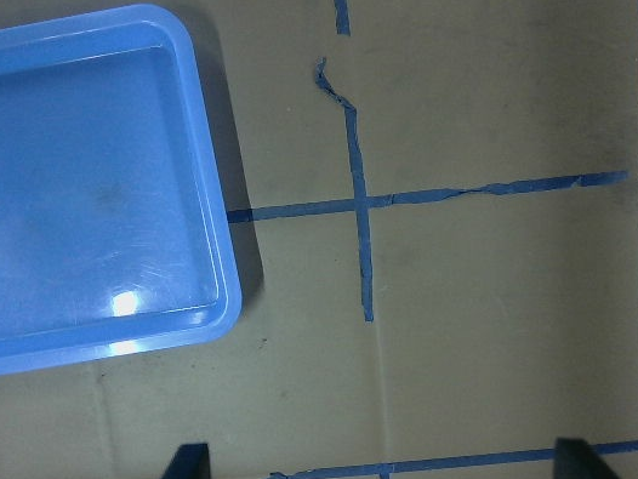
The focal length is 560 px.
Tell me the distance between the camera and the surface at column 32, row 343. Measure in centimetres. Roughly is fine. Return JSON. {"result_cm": 49}
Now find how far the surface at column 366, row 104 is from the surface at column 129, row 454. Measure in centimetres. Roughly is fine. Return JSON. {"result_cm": 37}
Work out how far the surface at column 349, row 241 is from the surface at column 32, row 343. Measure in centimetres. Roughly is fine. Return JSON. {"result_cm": 29}
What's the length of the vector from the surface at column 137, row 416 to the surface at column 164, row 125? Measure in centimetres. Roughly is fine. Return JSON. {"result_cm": 26}
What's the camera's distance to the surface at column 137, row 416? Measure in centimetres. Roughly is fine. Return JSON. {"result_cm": 51}
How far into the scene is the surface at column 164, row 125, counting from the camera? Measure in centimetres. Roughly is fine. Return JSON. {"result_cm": 47}
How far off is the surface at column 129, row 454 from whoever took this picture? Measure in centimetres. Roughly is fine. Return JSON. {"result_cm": 51}
